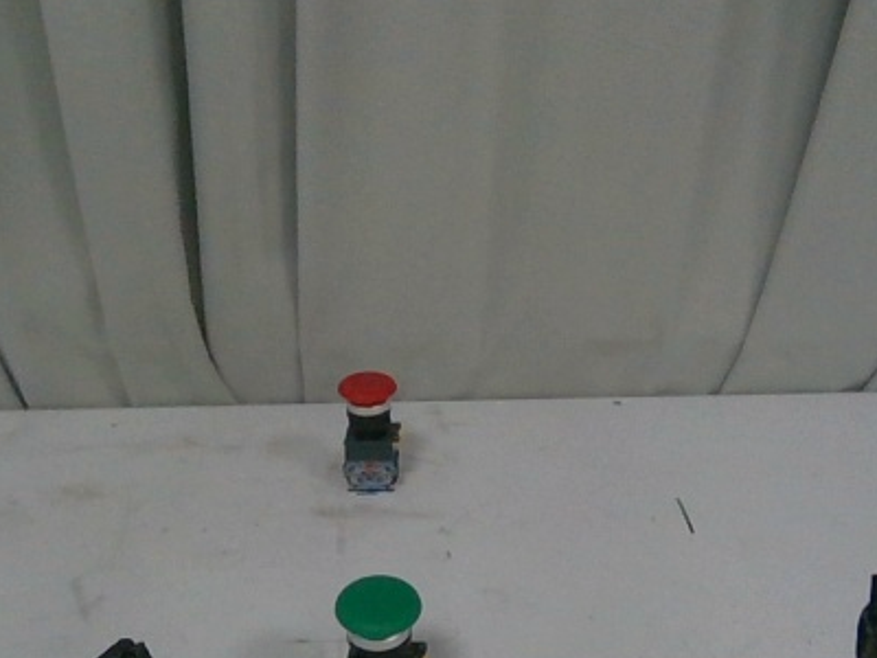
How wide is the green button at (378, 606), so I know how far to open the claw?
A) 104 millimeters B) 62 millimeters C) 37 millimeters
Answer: C) 37 millimeters
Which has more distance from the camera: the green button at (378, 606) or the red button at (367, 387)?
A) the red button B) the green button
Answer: A) the red button
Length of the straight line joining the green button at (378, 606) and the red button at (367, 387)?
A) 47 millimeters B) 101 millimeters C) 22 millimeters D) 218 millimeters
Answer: D) 218 millimeters
